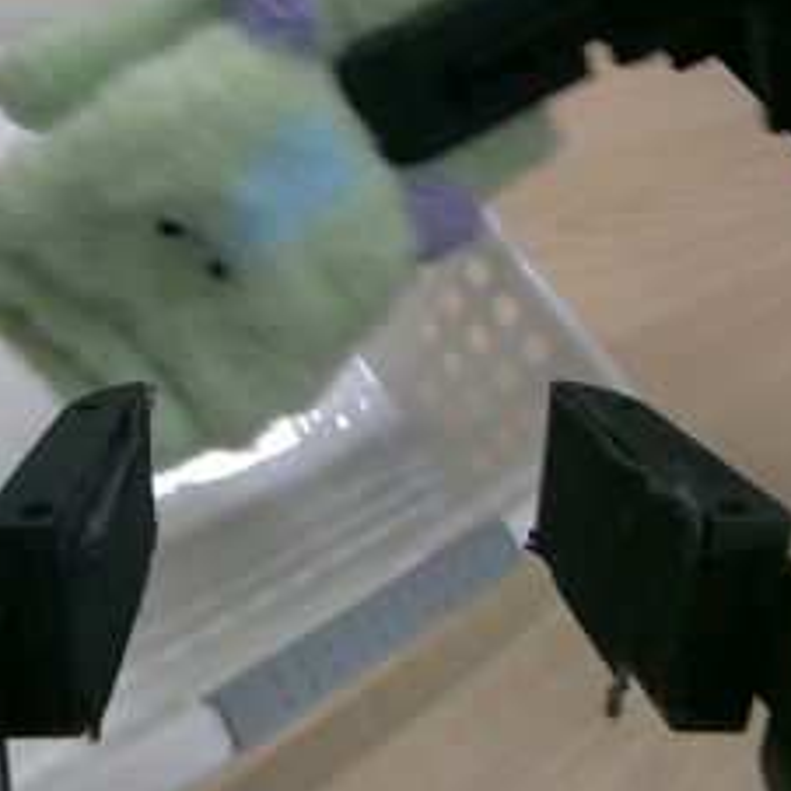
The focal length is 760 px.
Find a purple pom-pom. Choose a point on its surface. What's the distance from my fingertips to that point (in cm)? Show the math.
Where the fingertips would meet: at (355, 432), depth ≈ 11.4 cm
Purple pom-pom: at (271, 1), depth ≈ 12.0 cm
Forward = object depth − fingertip depth = 12.0 − 11.4 = 0.6 cm
Right of the fingertips ≈ -1.3 cm
Down from the fingertips ≈ -6.8 cm
Distance = √(forward² + right² + down²) = √(0.6² + (-1.3)² + (-6.8)²) = 6.9 cm
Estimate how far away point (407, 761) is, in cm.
22.2
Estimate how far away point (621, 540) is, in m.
0.08
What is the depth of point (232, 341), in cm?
12.8
